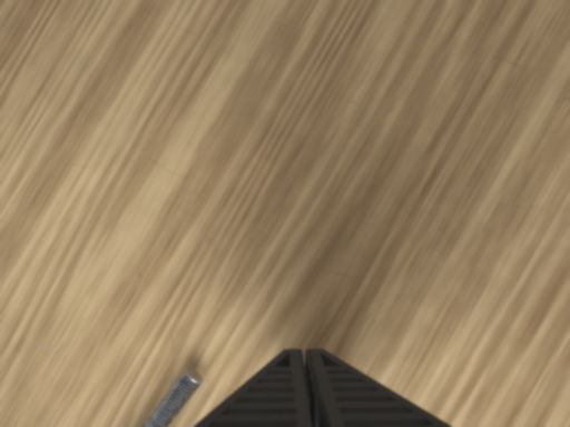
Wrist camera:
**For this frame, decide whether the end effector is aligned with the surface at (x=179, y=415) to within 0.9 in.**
No.

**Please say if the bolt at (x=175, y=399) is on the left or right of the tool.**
Left.

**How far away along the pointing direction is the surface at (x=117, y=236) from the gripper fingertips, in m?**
0.044 m.

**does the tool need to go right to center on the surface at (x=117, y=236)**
No.

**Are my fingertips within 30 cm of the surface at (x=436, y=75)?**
Yes.

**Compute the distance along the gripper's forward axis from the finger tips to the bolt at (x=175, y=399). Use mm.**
9 mm.

